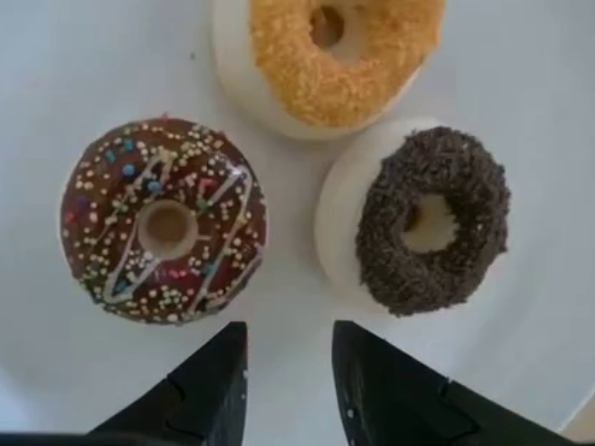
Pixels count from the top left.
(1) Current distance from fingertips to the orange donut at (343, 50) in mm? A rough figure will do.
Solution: 65
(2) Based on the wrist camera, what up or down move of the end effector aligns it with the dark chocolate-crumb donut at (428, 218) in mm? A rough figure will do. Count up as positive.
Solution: 26
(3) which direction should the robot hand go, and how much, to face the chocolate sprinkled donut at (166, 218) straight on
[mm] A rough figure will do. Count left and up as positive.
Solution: [23, 32]
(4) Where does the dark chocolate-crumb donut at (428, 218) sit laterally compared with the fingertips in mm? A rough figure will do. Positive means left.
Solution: -39
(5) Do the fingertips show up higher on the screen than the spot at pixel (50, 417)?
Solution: yes
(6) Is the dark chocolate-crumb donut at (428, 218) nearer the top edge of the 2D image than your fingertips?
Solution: yes
